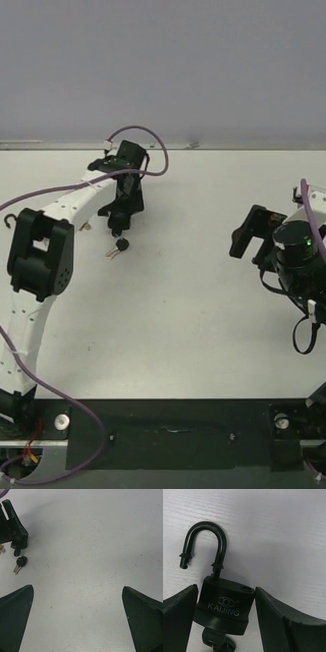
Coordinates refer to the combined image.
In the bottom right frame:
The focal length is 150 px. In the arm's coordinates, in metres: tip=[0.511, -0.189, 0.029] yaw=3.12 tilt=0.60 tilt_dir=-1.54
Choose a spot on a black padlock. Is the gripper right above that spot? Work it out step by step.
Black padlock: pixel (226, 602)
Where the gripper would land: (225, 589)
Gap right in the image: about 0.002 m
Gap up in the image: about -0.008 m
Image right, in the arm's axes = (cos(yaw), sin(yaw)) = (cos(3.12), sin(3.12)) = (-1.000, 0.022)
Image up, in the arm's axes = (-sin(yaw), cos(yaw)) = (-0.022, -1.000)
Move = gap right * image right + gap up * image up = 0.002 * (-1.000, 0.022) + (-0.008) * (-0.022, -1.000) = (-0.002, 0.008) m
Goal = tip + move = (0.511, -0.189) + (-0.002, 0.008) = (0.509, -0.181) m
Distance to move = sqrt((-0.002)^2 + 0.008^2) = 0.008 m
Lined up (within 0.02 m)? 0.008 < 0.02, so yes
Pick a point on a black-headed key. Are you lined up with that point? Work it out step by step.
Black-headed key: pixel (218, 642)
Where the gripper would land: (225, 589)
Gap right in the image: about -0.008 m
Gap up in the image: about -0.060 m
Image right, in the arm's axes = (cos(yaw), sin(yaw)) = (cos(3.12), sin(3.12)) = (-1.000, 0.022)
Image up, in the arm's axes = (-sin(yaw), cos(yaw)) = (-0.022, -1.000)
Move = gap right * image right + gap up * image up = -0.008 * (-1.000, 0.022) + (-0.060) * (-0.022, -1.000) = (0.009, 0.060) m
Goal = tip + move = (0.511, -0.189) + (0.009, 0.060) = (0.520, -0.129) m
Distance to move = sqrt(0.009^2 + 0.060^2) = 0.061 m
Lined up (within 0.02 m)? 0.061 >= 0.02, so no
